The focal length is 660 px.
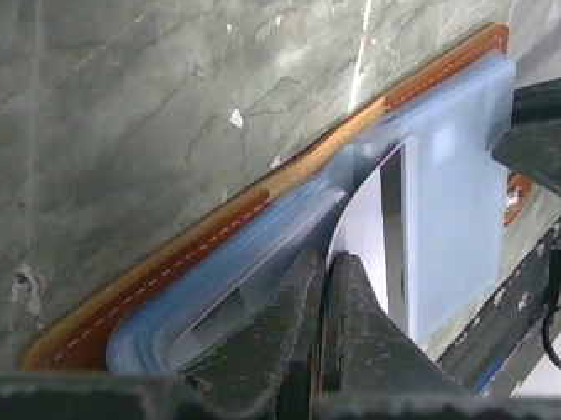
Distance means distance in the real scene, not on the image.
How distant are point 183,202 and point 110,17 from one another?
0.040 meters

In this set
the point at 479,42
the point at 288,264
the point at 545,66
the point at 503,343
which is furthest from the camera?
the point at 503,343

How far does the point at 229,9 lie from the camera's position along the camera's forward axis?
0.120 metres

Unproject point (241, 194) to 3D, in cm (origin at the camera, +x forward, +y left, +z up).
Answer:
(14.3, 0.8, 0.4)

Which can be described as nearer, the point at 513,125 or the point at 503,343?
the point at 513,125

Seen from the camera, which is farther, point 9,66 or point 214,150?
point 214,150

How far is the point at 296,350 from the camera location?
0.090 metres

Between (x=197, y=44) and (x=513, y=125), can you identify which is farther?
(x=513, y=125)

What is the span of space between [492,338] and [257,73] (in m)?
0.236

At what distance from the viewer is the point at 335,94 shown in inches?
5.99

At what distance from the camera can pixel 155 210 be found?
12.7cm

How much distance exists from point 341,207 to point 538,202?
0.171 m

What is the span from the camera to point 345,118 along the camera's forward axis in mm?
159

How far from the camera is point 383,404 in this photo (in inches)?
1.32

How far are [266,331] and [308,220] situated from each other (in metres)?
0.055

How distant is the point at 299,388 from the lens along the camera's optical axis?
7.9cm

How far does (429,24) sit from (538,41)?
0.076 metres

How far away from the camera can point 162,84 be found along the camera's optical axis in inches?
4.58

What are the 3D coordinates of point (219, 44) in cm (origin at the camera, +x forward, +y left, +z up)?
(12.1, 1.1, 3.0)

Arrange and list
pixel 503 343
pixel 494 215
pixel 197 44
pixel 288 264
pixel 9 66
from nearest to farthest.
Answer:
pixel 9 66 → pixel 197 44 → pixel 288 264 → pixel 494 215 → pixel 503 343

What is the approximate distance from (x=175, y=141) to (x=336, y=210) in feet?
0.155

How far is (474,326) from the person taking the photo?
29.4cm

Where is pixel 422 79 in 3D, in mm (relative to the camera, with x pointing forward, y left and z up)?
(174, -38, 35)
